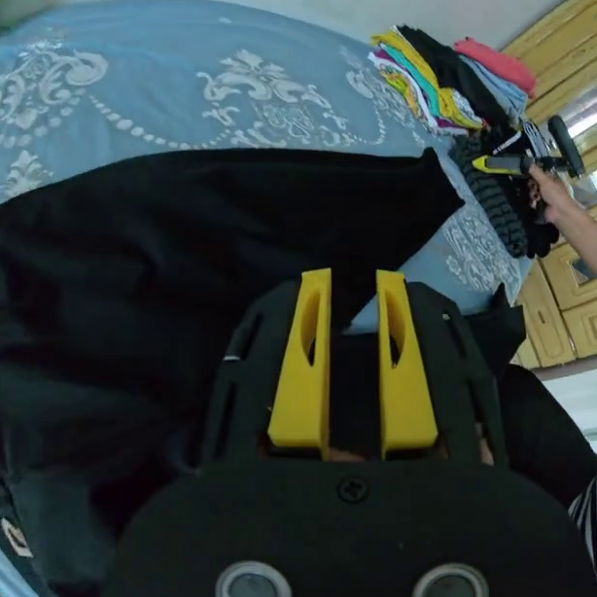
[INFO] camera-to-surface at (182, 112) distance: 26.4 cm
[INFO] point-to-point distance the surface at (143, 157)–the surface at (564, 359): 189.5 cm
[INFO] closer to viewer the surface at (143, 157) vs the surface at (564, 359): The surface at (143, 157)
[INFO] the surface at (521, 66) rearward offset from the surface at (301, 491): 43.7 cm
